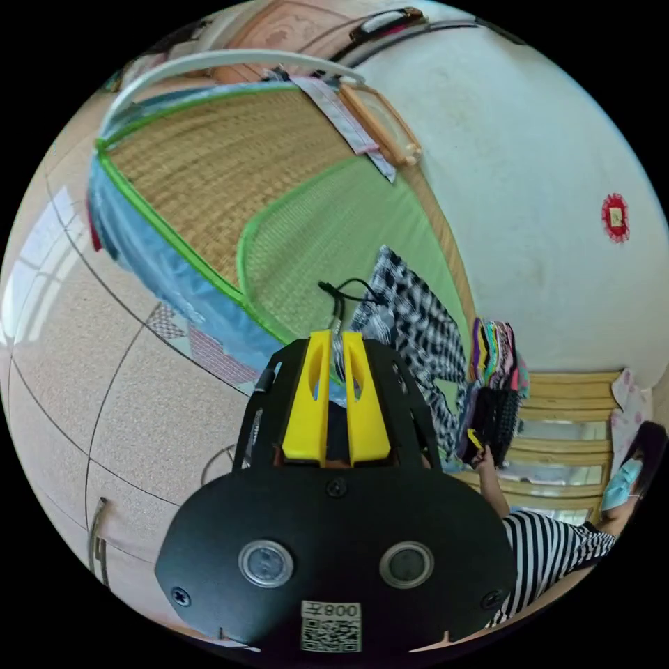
Input: Less than 0.1 m between the lens and pixel [210, 258]? Write 1 for yes and 0 for no.
Output: 0
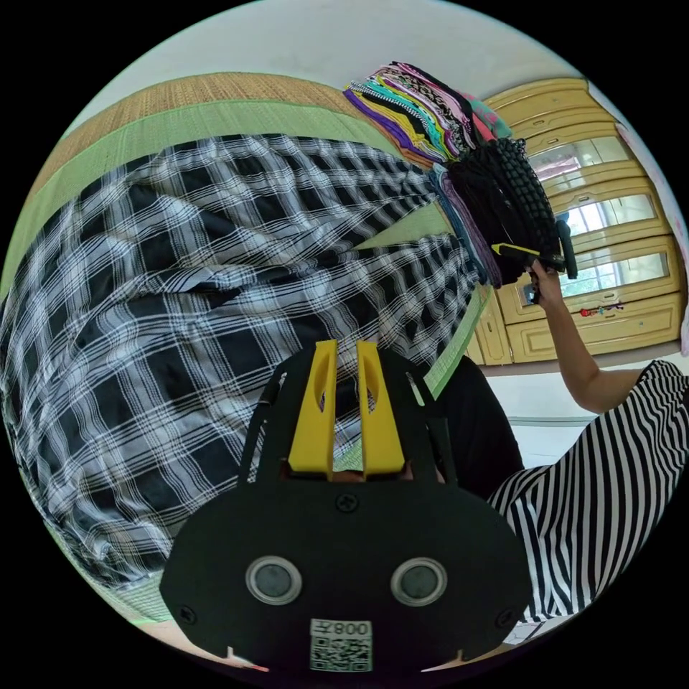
Input: Less than 0.043 m between the lens and pixel [268, 461]? Write 1 for yes and 0 for no.
Output: 0
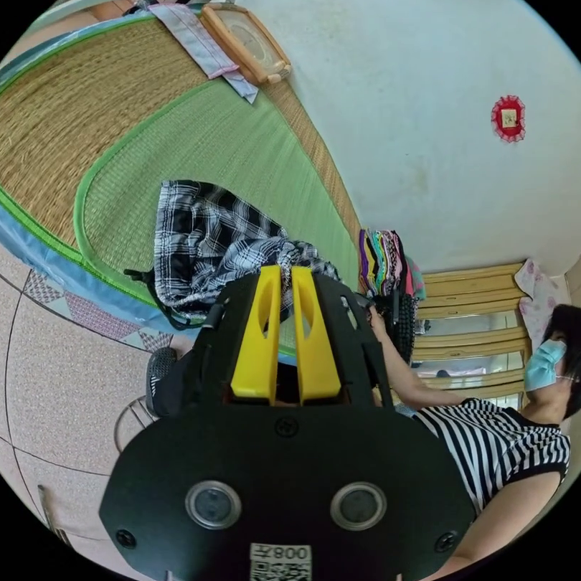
Input: Less than 0.94 m between the lens and pixel [323, 249]? Write 1 for yes and 0 for no.
Output: 1
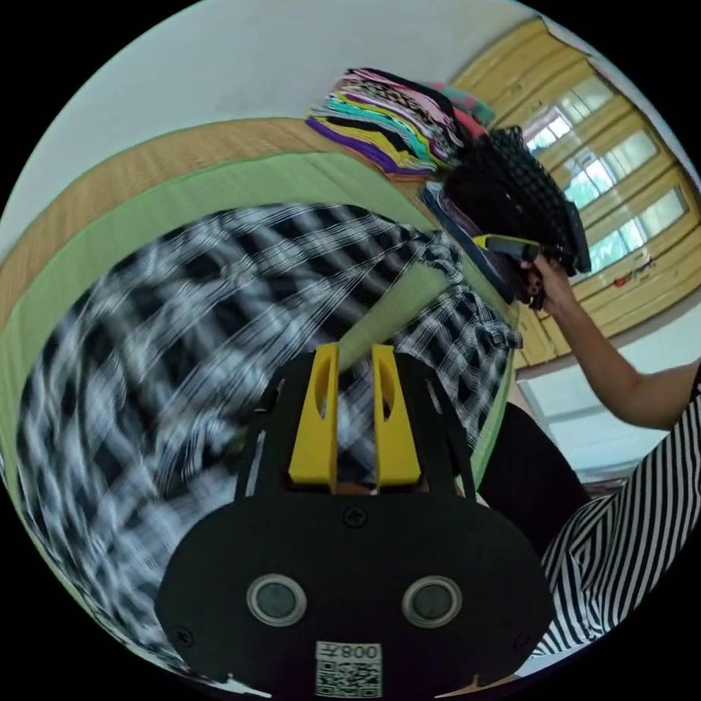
Input: Less than 0.8 m between the lens and pixel [519, 209]? Write 1 for yes and 0 for no.
Output: 1
